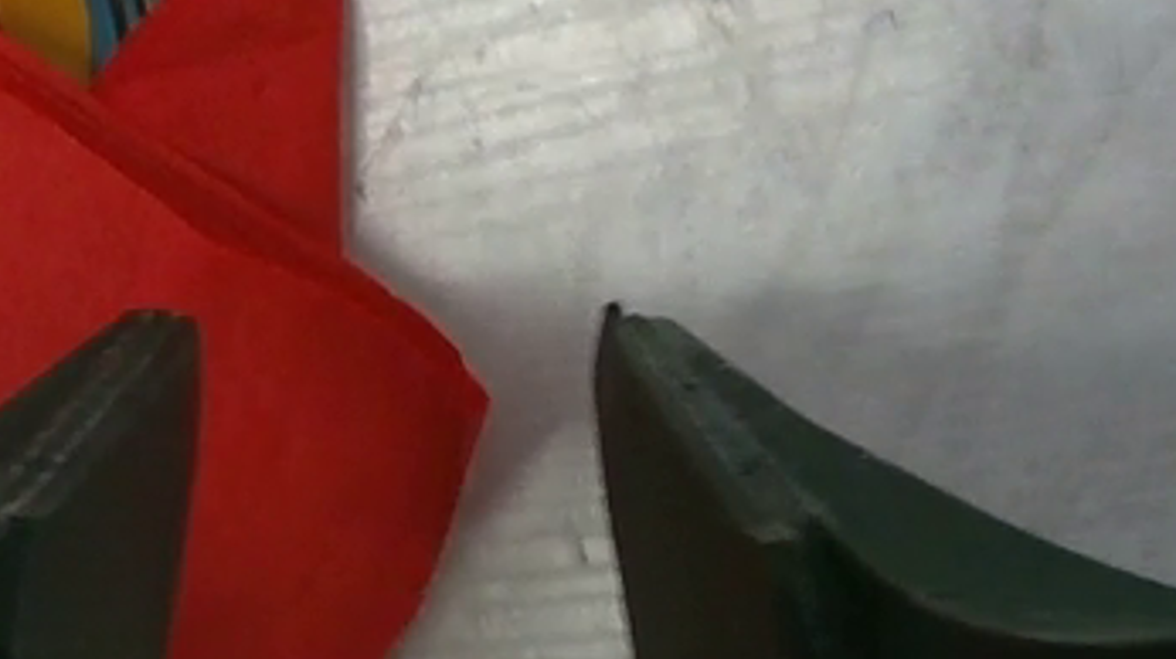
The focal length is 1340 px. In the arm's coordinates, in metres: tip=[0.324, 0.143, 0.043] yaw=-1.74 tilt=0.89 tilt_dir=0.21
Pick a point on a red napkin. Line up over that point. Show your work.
Red napkin: at (175, 185)
Spot straight below the gripper: (499, 273)
Gap right in the picture ≈ -0.043 m
Gap up in the picture ≈ 0.012 m
Picture right, in the arm's axes = (cos(yaw), sin(yaw)) = (cos(-1.74), sin(-1.74)) = (-0.168, -0.986)
Picture up, in the arm's axes = (-sin(yaw), cos(yaw)) = (0.986, -0.168)
Move = gap right * picture right + gap up * picture up = -0.043 * (-0.168, -0.986) + 0.012 * (0.986, -0.168) = (0.019, 0.040) m
Target = tip + move = (0.324, 0.143) + (0.019, 0.040) = (0.343, 0.183) m
Length of the move = sqrt(0.019^2 + 0.040^2) = 0.044 m
Lined up before the move (within 0.02 m)? 0.044 >= 0.02, so no
